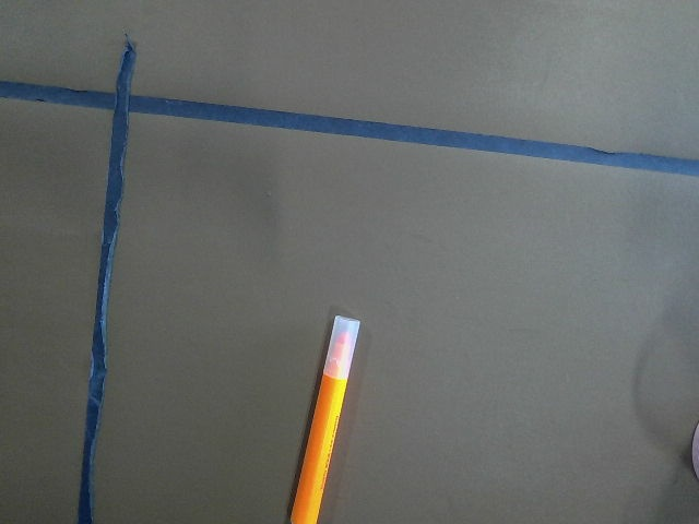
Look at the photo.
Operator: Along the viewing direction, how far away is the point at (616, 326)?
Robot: The depth is 32.5 centimetres.
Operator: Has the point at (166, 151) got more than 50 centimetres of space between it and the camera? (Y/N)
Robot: N.
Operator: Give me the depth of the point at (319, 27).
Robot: It's roughly 31.0 centimetres from the lens.
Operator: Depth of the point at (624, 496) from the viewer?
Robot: About 32.7 centimetres.
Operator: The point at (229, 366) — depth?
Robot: I'd say 31.0 centimetres.
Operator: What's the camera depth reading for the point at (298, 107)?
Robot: Depth: 31.0 centimetres.
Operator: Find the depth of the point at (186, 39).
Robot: Close to 30.5 centimetres.
